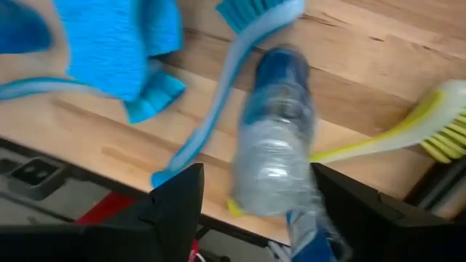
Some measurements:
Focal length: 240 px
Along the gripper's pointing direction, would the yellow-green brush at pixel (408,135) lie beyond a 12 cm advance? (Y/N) N
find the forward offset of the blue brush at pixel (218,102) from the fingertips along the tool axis About 0.13 m.
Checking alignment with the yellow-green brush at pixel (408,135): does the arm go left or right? Looks like right.
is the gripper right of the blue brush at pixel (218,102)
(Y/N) Y
